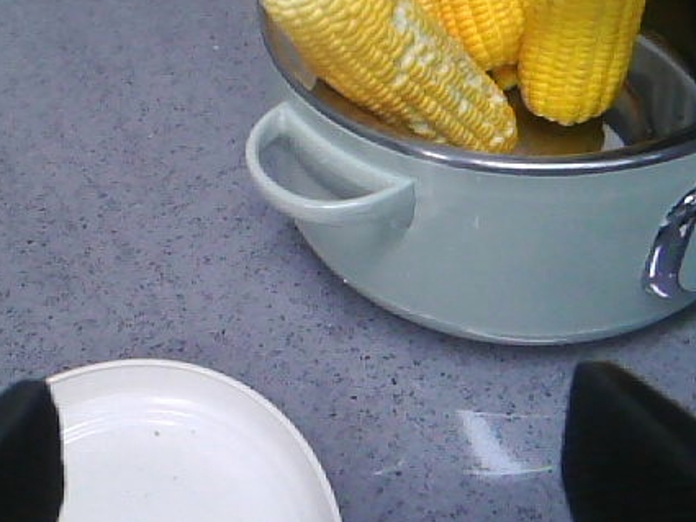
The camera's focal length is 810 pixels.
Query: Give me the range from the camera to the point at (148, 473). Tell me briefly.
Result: Seen from the camera, the point at (148, 473) lies at a depth of 35.7 centimeters.
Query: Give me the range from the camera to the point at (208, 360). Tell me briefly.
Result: Seen from the camera, the point at (208, 360) lies at a depth of 39.8 centimeters.
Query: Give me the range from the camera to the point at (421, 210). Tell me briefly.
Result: Seen from the camera, the point at (421, 210) lies at a depth of 30.9 centimeters.
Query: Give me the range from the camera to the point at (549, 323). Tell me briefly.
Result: Seen from the camera, the point at (549, 323) lies at a depth of 34.2 centimeters.
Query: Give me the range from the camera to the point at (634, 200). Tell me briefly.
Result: Seen from the camera, the point at (634, 200) lies at a depth of 29.1 centimeters.
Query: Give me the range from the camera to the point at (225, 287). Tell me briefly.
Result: Seen from the camera, the point at (225, 287) lies at a depth of 42.5 centimeters.
